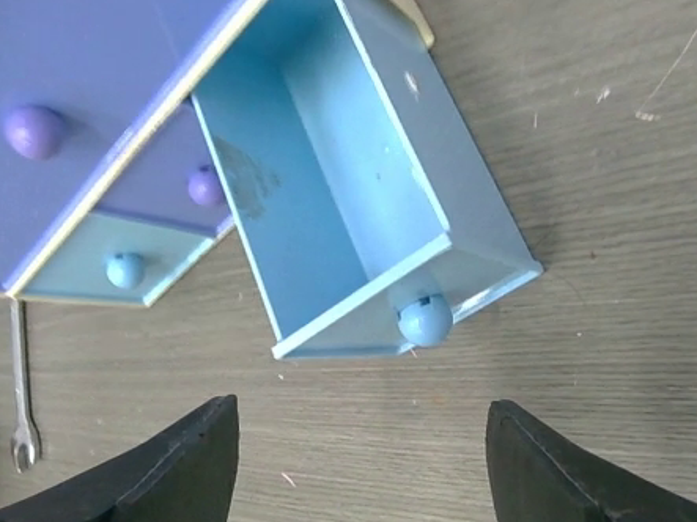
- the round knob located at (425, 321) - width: 0.018 m
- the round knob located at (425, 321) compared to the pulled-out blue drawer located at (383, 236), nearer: the round knob
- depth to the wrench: 0.455 m
